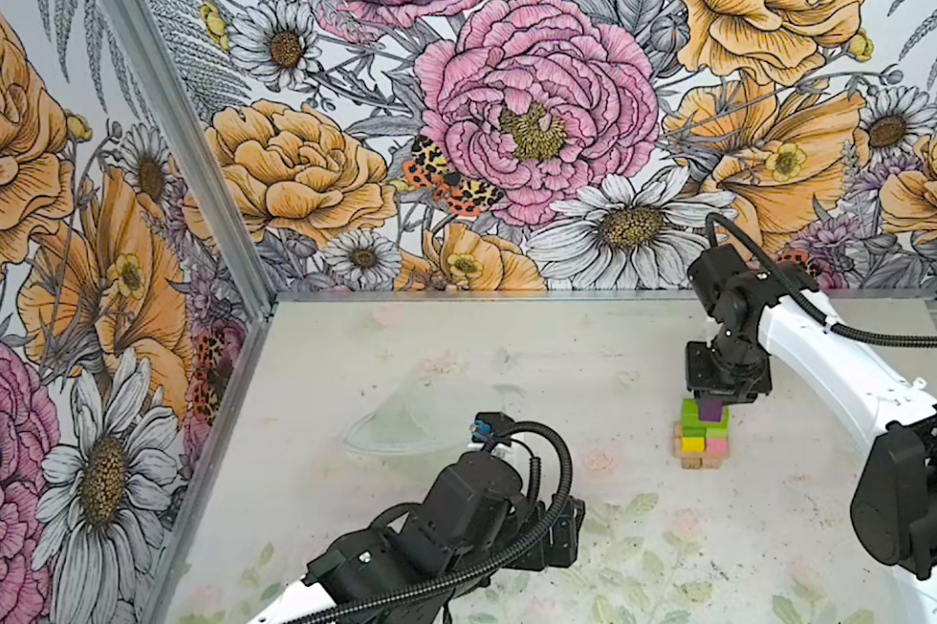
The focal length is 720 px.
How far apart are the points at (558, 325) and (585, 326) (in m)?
0.04
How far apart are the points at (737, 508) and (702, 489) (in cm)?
5.4
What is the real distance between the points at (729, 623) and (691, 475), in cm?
21.0
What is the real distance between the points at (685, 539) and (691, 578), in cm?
5.3
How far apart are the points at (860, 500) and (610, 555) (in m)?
0.40
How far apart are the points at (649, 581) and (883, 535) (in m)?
0.38
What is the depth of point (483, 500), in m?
0.56
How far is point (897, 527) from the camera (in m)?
0.58
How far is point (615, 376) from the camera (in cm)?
112.9
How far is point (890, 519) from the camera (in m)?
0.58
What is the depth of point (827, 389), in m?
0.65
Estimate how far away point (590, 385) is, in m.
1.12
